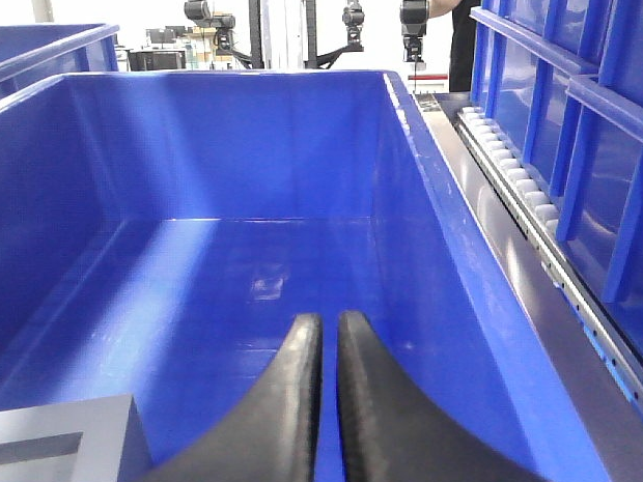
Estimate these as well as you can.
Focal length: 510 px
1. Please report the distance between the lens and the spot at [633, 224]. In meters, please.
Approximately 0.402 meters.
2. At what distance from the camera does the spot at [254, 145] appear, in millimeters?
It's 555 millimeters away.
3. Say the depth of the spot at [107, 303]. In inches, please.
Its depth is about 18.5 inches.
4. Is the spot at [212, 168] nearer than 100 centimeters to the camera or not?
yes
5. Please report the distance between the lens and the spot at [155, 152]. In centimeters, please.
I'd estimate 56.1 centimeters.
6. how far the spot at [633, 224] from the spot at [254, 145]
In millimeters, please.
I'd say 363 millimeters.
